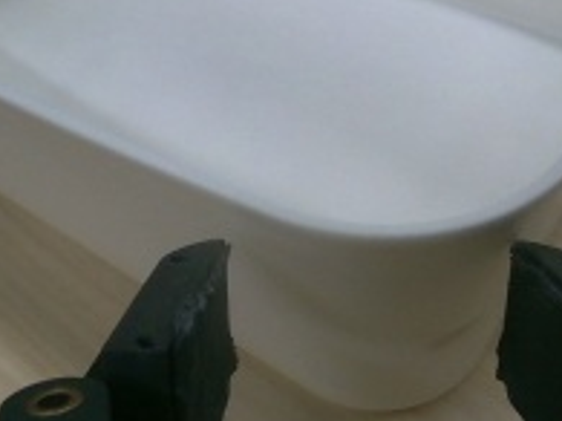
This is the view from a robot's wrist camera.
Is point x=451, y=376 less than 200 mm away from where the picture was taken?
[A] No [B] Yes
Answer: B
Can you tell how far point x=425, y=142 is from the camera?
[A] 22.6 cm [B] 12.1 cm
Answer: A
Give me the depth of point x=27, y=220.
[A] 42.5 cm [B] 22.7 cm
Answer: B
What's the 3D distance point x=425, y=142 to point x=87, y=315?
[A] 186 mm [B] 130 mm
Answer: B
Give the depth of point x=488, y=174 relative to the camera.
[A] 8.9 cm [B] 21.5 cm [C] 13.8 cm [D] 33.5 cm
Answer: B
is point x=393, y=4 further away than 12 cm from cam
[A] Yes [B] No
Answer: A
